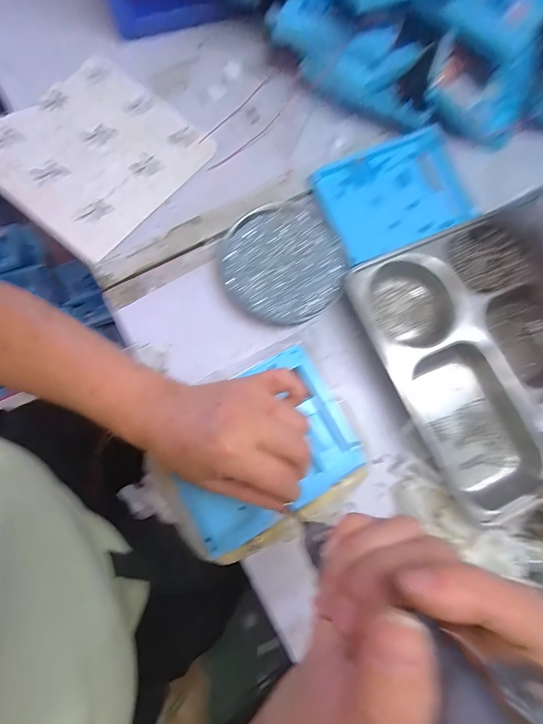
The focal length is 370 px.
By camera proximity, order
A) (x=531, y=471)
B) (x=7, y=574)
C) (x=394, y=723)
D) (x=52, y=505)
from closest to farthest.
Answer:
(x=394, y=723) < (x=7, y=574) < (x=52, y=505) < (x=531, y=471)

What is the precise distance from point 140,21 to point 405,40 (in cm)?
33.5

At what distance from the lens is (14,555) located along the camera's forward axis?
21.8 cm

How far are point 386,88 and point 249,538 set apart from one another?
20.26 inches

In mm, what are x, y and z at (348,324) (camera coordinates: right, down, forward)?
(86, -41, 408)

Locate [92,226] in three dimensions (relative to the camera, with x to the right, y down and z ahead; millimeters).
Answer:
(-203, -153, 417)

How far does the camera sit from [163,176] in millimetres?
436

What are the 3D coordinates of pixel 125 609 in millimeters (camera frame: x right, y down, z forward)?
(-143, 242, 360)

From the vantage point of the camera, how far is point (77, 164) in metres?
0.431

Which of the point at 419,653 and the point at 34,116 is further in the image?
the point at 34,116

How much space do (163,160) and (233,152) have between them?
0.084 metres

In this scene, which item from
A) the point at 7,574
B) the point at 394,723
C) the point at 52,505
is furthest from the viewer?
the point at 52,505

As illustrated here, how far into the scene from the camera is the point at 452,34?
0.405 m

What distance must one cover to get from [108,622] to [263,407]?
0.191 m

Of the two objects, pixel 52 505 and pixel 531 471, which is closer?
pixel 52 505

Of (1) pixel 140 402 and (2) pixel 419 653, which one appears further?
(1) pixel 140 402

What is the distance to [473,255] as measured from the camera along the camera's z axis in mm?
399

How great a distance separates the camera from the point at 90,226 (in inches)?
16.41

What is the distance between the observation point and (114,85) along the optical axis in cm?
45.6

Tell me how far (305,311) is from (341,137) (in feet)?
0.752

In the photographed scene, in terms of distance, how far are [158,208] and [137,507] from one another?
323 millimetres

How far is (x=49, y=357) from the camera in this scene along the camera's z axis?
0.918 feet

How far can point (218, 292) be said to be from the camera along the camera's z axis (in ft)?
1.328
